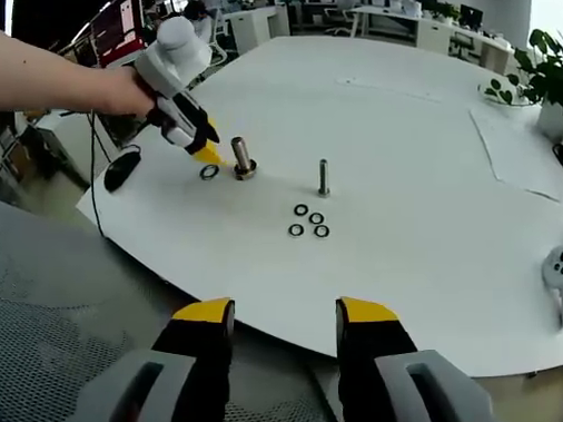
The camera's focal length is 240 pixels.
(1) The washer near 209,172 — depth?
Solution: 38.8 centimeters
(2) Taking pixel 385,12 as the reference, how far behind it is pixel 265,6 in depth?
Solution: 138.8 centimeters
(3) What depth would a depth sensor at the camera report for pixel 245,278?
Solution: 26.6 centimeters
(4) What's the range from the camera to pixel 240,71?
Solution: 69.5 centimeters
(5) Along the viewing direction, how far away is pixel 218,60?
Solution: 194.3 centimeters
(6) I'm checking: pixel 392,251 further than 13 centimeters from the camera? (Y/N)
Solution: Y
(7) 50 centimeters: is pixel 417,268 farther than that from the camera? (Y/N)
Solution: N
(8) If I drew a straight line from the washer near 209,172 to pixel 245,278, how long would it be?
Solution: 20.8 centimeters
